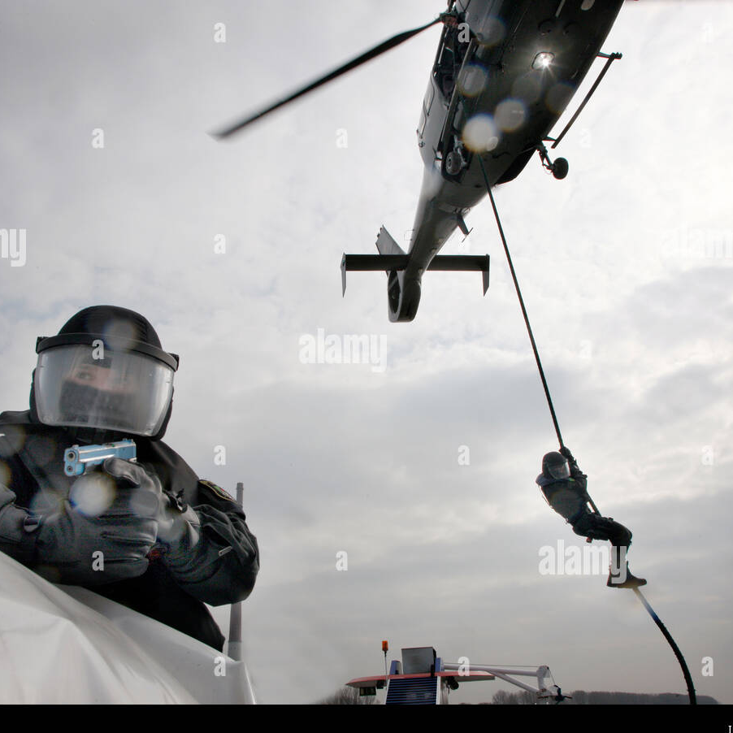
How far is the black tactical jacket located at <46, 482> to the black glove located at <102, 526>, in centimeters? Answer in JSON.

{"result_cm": 26}

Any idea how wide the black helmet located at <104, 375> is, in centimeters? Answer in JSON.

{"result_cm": 26}

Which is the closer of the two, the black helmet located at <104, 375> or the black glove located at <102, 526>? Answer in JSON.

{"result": "black glove"}

